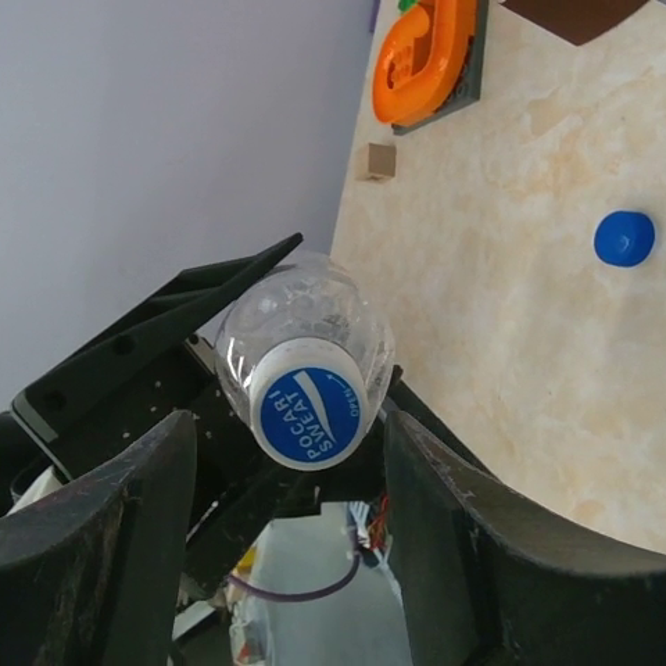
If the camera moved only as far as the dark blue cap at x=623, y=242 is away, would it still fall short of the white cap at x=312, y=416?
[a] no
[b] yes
[a]
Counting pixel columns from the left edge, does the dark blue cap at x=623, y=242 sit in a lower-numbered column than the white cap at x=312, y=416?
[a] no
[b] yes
[a]
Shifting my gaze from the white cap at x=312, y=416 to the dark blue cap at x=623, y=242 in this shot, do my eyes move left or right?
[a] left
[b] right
[b]
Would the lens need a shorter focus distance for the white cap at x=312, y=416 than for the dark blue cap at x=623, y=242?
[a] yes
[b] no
[a]
